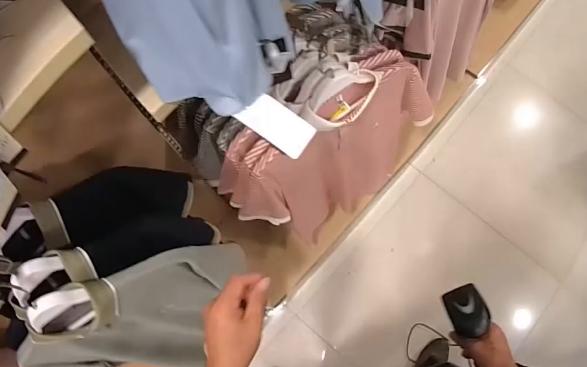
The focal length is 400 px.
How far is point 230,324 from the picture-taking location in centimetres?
44.4

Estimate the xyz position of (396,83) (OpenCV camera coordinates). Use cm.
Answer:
(23.3, -22.9, 86.6)

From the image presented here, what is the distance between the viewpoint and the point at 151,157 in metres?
0.98

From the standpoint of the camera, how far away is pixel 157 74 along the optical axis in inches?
17.90

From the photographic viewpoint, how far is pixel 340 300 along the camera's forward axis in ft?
4.94

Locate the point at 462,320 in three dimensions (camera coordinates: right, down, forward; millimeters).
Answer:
(276, 234, 593)

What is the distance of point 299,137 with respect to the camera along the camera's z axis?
463 millimetres

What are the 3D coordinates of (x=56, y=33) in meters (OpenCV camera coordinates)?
(-0.246, -0.143, 0.327)

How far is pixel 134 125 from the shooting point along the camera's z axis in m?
0.90

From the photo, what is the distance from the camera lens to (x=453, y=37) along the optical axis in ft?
3.56

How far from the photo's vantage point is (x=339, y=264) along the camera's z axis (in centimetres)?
154.5

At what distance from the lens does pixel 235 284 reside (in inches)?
18.68

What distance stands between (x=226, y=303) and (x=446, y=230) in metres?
1.32

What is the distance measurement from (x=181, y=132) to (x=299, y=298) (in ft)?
2.81

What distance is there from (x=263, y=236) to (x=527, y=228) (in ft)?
3.71

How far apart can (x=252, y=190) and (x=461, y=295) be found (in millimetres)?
481
